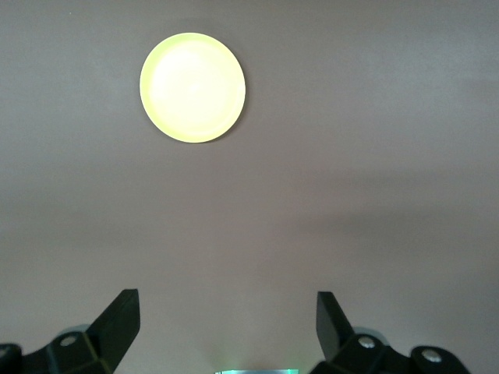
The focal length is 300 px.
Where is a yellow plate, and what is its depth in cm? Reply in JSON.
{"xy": [192, 87], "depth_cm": 53.7}
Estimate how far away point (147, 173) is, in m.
0.579
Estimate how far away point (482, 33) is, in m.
0.522
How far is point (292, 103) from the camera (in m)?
0.548
